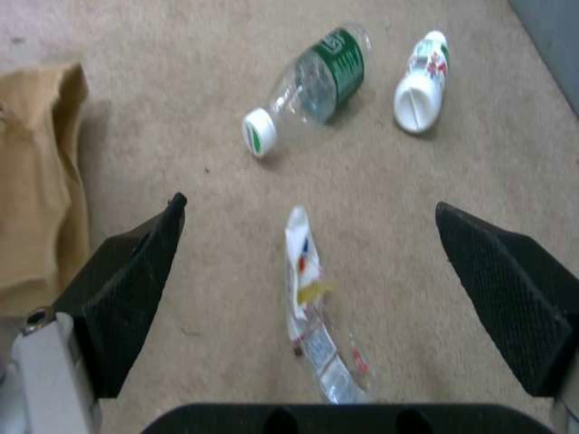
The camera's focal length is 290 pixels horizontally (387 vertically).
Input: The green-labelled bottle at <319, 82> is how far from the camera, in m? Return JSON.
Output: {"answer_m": 0.28}
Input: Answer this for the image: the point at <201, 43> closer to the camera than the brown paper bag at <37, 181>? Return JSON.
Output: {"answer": false}
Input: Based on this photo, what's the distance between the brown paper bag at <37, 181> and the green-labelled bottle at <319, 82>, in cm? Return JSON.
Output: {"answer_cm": 24}
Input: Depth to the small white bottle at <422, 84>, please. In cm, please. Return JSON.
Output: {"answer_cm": 29}
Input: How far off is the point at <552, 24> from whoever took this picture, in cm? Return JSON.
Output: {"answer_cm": 42}
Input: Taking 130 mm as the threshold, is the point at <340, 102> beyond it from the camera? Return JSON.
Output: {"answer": true}
